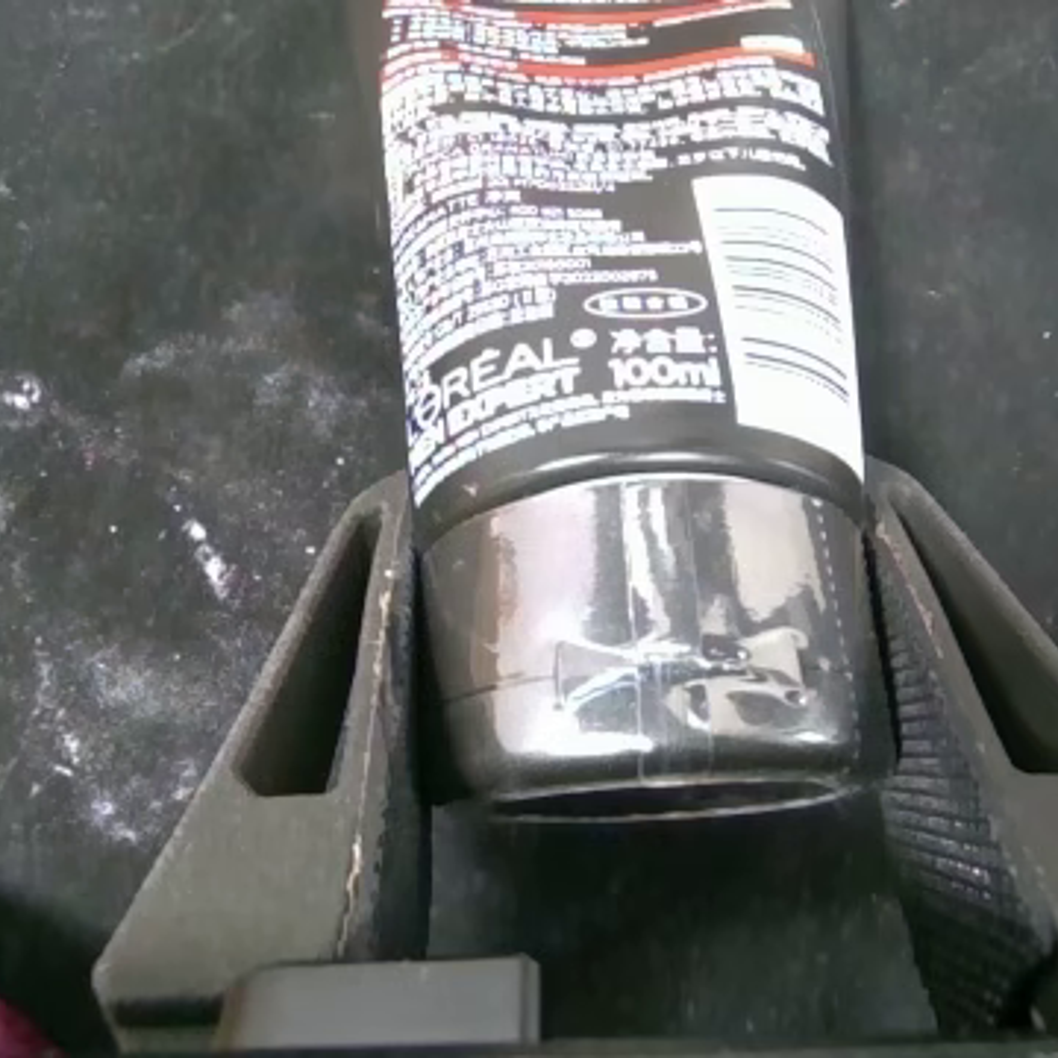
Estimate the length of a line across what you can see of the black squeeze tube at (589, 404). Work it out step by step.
Physical span ≈ 4.9 cm
Edge pixels: (408, 413), (858, 392)
Span in the image = sqrt((858 - 408)^2 + (413 - 392)^2) = 450 px
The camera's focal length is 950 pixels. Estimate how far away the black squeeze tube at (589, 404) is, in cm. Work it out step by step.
Distance from the camera = focal length * physical span / span in the image = 950 * 4.9 / 450 = 10.3 cm
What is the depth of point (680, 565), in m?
0.088
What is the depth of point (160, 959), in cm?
6.6
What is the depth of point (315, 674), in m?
0.091
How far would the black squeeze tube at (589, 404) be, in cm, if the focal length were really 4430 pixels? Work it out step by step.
Distance from the camera = focal length * physical span / span in the image = 4430 * 4.9 / 450 = 48.2 cm
